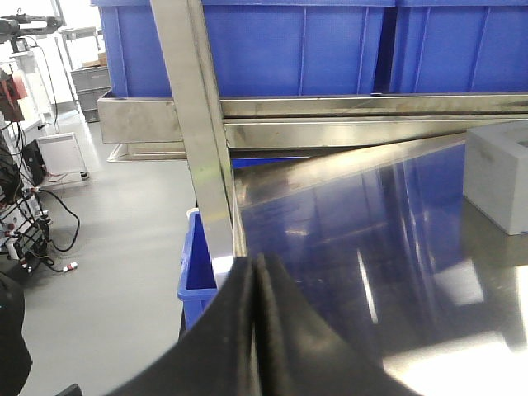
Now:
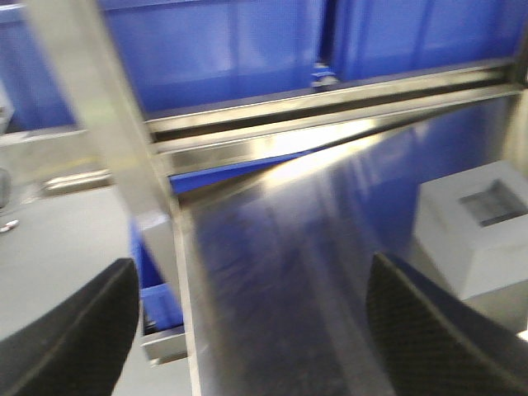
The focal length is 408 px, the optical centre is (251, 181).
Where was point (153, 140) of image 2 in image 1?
[223, 117]
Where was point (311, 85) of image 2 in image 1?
[369, 93]
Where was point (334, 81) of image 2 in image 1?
[391, 93]
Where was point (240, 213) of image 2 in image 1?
[291, 179]
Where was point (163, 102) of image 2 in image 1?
[235, 90]
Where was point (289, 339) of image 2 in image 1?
[327, 251]
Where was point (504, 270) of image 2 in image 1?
out of view
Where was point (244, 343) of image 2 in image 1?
[283, 252]
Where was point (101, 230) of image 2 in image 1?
[146, 285]
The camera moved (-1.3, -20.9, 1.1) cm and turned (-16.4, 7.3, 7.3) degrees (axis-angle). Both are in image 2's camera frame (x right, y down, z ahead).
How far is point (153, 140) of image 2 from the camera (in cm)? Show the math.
Match in image 1: (223, 117)
Lens distortion: small
With the camera's turn undone = (223, 117) rotated by (16.4, -7.3, -7.3) degrees = (148, -6)
Parallax in y = -6 − 140 = -146 px
Pixels from centre = -6 − 181 = -187 px
Depth = (focal length × move down − pixels from centre × move ahead) / parallax = (408 × (-20.9) − (-187) × 1.1) / (-146) = (-8527.2 − (-205.7)) / (-146) = -8321.5 / (-146) = 57.0 cm
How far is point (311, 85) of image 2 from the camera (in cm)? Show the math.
Match in image 1: (369, 93)
Lens distortion: small
With the camera's turn undone = (369, 93) rotated by (16.4, -7.3, -7.3) degrees = (304, -49)
Parallax in y = -49 − 85 = -134 px
Pixels from centre = -49 − 181 = -230 px
Depth = (focal length × move down − pixels from centre × move ahead) / parallax = (408 × (-20.9) − (-230) × 1.1) / (-134) = (-8527.2 − (-253)) / (-134) = -8274.2 / (-134) = 61.7 cm
